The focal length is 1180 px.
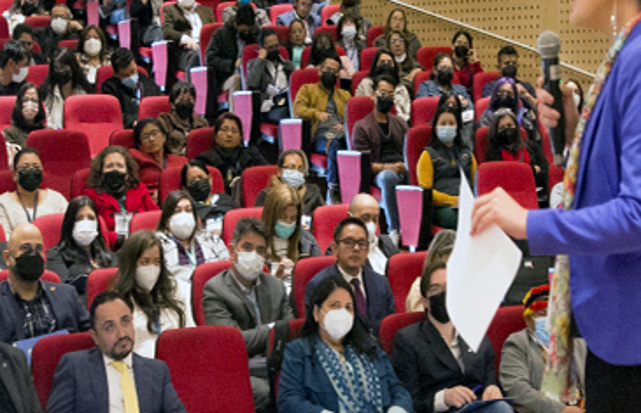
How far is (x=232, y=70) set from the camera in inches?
379

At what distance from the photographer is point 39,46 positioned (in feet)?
30.2

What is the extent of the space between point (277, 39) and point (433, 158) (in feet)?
8.56

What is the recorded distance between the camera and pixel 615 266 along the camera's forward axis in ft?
5.14

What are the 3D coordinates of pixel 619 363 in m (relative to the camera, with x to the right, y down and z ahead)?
(0.39, 0.21, 1.56)

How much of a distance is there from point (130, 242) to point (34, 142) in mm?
2225

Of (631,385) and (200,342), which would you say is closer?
(631,385)

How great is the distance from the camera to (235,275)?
513 centimetres

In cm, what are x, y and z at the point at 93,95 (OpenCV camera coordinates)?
(-152, -75, 790)

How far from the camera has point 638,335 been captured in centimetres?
153

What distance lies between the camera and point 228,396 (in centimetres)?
432

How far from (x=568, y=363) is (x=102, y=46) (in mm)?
8515

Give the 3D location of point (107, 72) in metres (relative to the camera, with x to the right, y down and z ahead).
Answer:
(-1.58, -1.00, 8.76)

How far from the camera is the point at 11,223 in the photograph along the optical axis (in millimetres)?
5916

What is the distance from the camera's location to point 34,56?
8.89 metres

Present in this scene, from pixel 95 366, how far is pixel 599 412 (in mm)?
2654

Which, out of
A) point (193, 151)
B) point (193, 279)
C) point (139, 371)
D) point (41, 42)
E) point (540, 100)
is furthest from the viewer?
point (41, 42)

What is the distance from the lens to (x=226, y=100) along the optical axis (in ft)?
31.0

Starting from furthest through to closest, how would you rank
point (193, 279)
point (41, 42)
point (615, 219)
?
1. point (41, 42)
2. point (193, 279)
3. point (615, 219)

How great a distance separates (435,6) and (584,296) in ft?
36.8

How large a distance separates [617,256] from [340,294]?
2761mm

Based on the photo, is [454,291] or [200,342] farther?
[200,342]

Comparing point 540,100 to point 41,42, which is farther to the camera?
point 41,42
